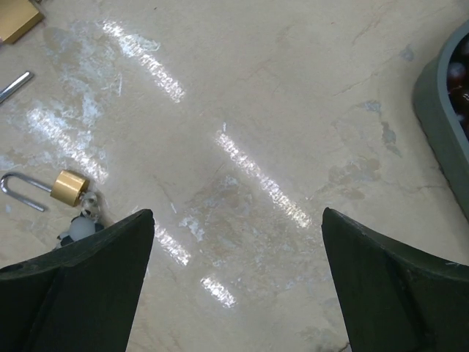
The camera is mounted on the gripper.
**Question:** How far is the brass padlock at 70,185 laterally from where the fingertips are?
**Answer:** 16.5 centimetres left.

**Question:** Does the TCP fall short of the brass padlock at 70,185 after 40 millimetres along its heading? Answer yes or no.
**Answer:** Yes.

